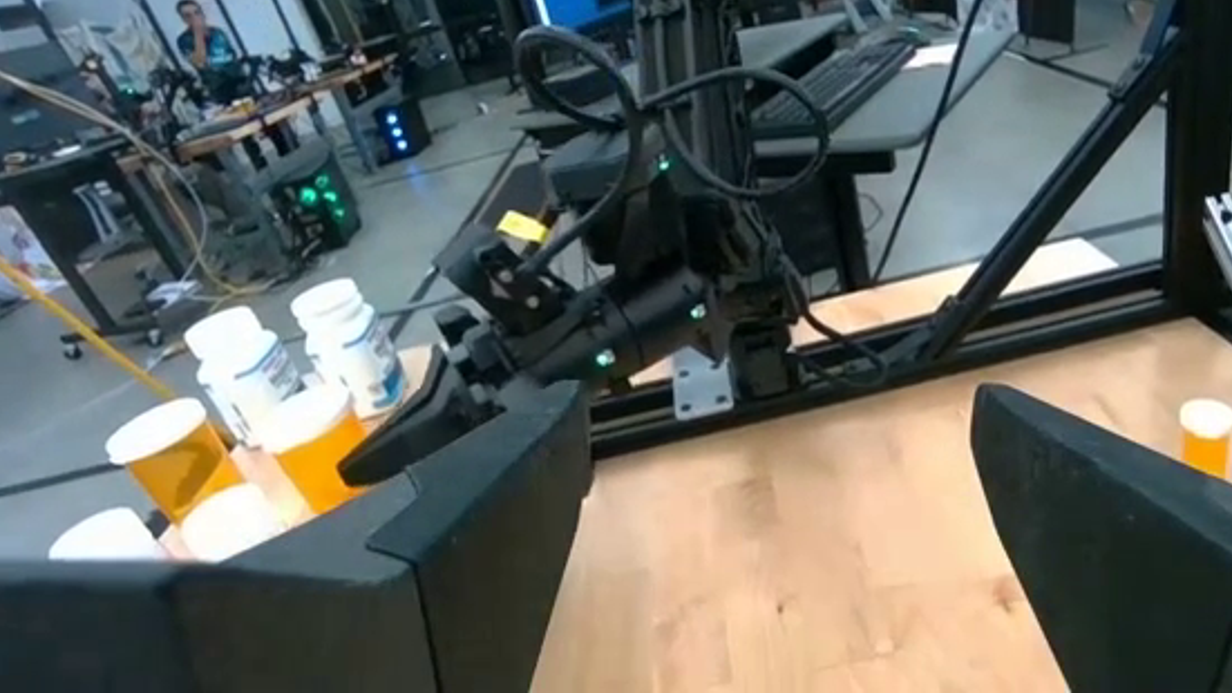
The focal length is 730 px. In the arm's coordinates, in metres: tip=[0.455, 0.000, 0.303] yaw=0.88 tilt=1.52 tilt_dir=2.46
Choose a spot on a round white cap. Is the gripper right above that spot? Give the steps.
Round white cap: at (311, 412)
Going straight down, the gripper lands: below the picture
Offset right in the picture ≈ -0.238 m
Offset up in the picture ≈ 0.216 m
Picture right, in the arm's axes = (cos(yaw), sin(yaw)) = (cos(0.88), sin(0.88)) = (0.637, 0.771)
Picture up, in the arm's axes = (-sin(yaw), cos(yaw)) = (-0.771, 0.637)
Move = offset right × picture right + offset up × picture up = -0.238 × (0.637, 0.771) + 0.216 × (-0.771, 0.637) = (-0.318, -0.046) m
Target = tip + move = (0.455, 0.000) + (-0.318, -0.046) = (0.137, -0.046) m
Distance to move = √((-0.318)² + (-0.046)²) = 0.321 m
Lined up (within 0.02 m)? 0.321 ≥ 0.02, so no
